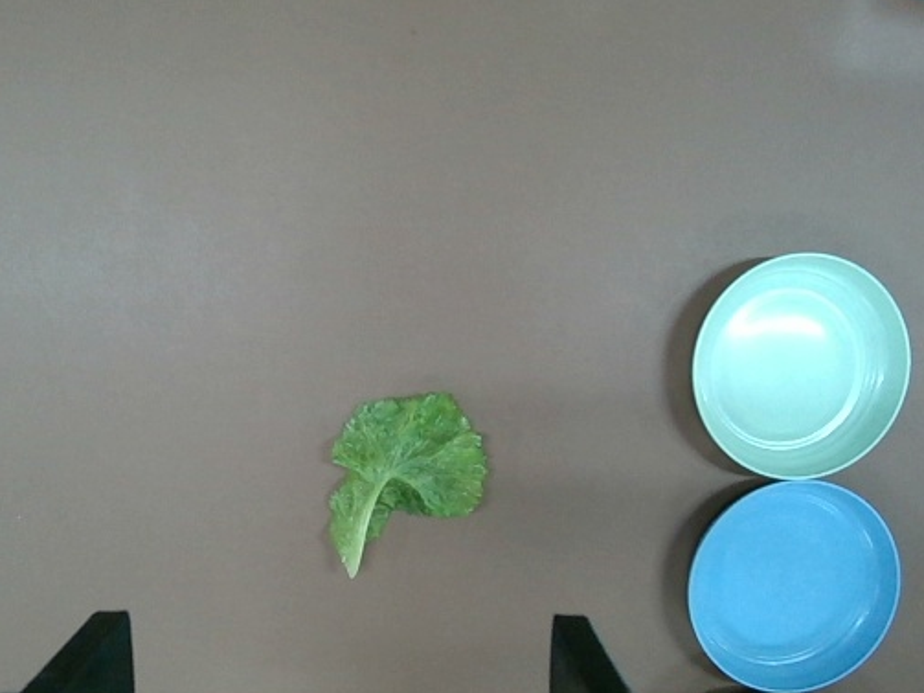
How far does the hand need to go straight ahead to be even with the lettuce (m)? Leave out the unit.

0.443

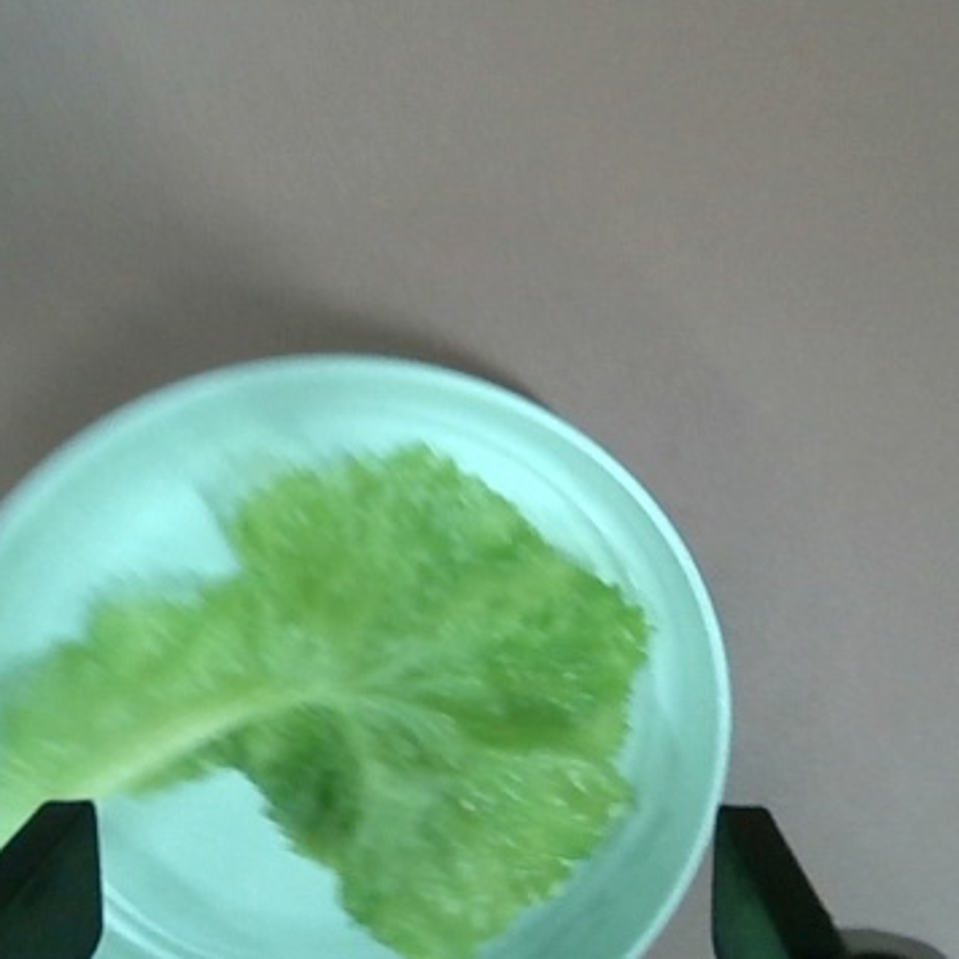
How far does the hand need to go straight ahead to be even with the lettuce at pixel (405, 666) (m)? Leave out the unit.

0.098

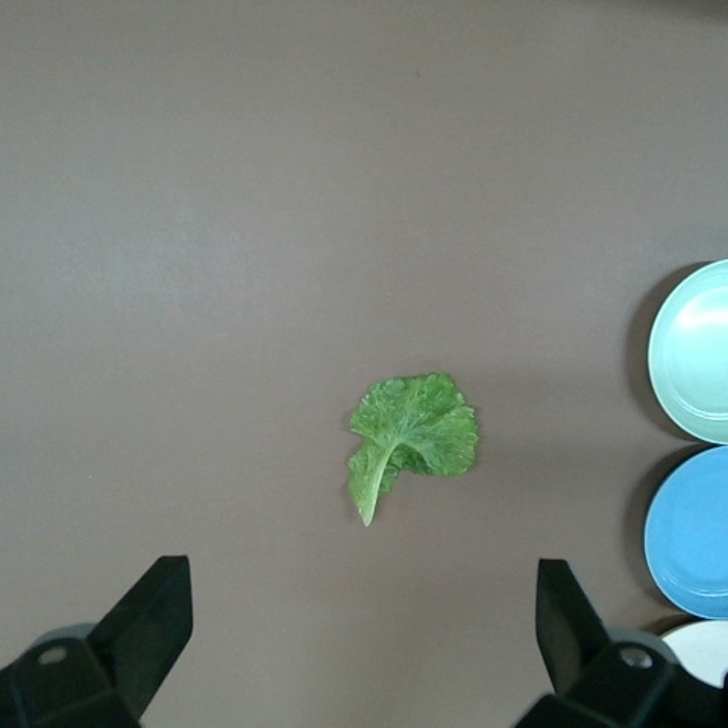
How far does the hand need to go straight ahead to be even with the lettuce (m)? Leave out the unit.

0.442

